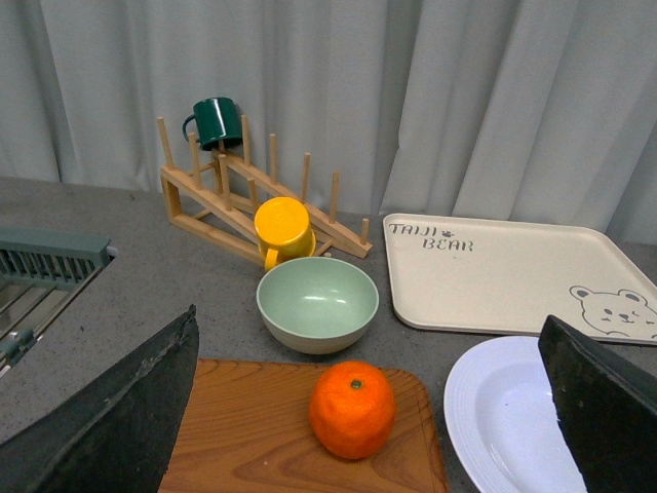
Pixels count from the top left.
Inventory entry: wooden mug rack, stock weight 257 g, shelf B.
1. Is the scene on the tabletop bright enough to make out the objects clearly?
Yes, the tabletop is well lit and the objects are easy to make out.
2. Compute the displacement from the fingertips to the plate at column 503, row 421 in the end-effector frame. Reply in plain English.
Should be 161 mm right, 273 mm down and 181 mm forward.
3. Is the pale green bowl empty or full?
Empty
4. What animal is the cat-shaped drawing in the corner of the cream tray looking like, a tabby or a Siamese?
Neither, it's a bear
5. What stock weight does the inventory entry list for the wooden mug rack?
257 g
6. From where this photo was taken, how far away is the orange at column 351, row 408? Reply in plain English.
The camera is 321 mm from the orange at column 351, row 408.
